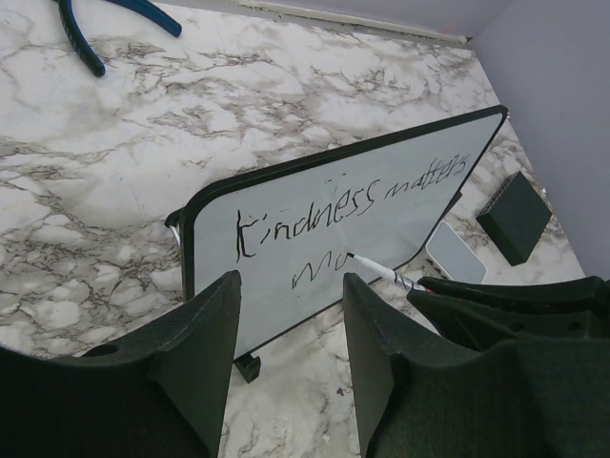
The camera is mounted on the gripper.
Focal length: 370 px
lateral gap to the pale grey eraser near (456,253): right by 0.21 m
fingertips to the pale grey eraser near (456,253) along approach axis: 0.23 m
